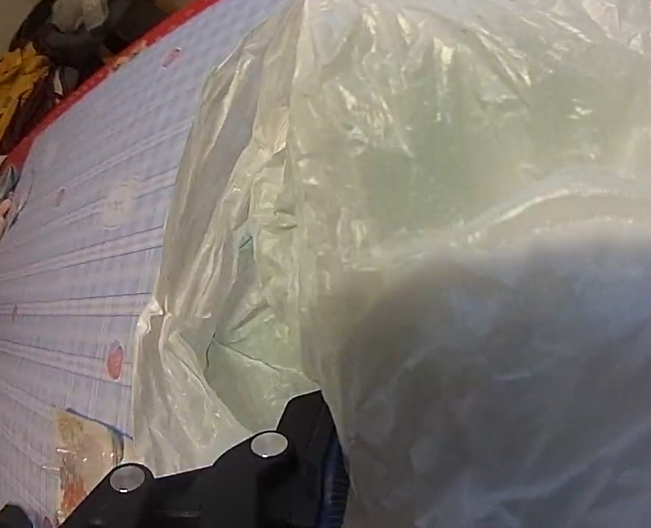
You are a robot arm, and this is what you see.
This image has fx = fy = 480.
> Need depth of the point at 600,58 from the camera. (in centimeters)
That's 12.3 centimeters.
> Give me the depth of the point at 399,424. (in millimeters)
It's about 84 millimeters away.
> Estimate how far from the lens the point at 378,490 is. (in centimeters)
Its depth is about 8.3 centimeters.
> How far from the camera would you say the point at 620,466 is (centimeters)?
Roughly 6.4 centimeters from the viewpoint.
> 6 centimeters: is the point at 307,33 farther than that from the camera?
yes
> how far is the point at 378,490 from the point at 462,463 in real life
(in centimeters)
Somewhere around 1.7 centimeters.
